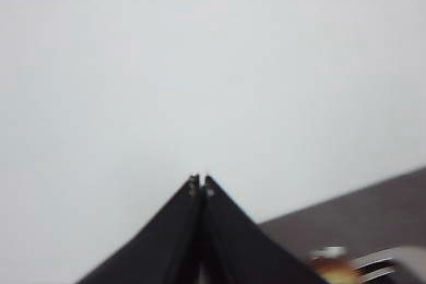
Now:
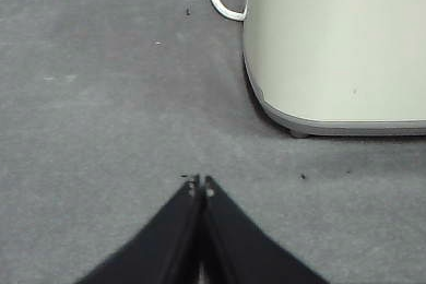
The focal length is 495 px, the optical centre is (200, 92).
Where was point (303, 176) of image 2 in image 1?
out of view
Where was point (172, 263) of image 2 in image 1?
on the gripper
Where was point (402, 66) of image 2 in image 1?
out of view
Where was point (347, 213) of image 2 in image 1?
out of view
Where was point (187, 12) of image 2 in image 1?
out of view
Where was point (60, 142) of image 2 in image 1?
out of view
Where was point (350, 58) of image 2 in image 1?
out of view
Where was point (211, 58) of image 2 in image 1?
out of view
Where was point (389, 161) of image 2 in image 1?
out of view
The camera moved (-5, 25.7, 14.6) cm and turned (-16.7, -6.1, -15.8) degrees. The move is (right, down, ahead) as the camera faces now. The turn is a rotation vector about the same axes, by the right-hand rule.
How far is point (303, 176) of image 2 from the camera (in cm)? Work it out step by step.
Same point in image 1: out of view, so can't triangulate
Estimated depth ~ 30.3 cm
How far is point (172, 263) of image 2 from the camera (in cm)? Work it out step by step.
Same point in image 1: it moves with the camera, so can't triangulate
Estimated depth ~ 8.6 cm
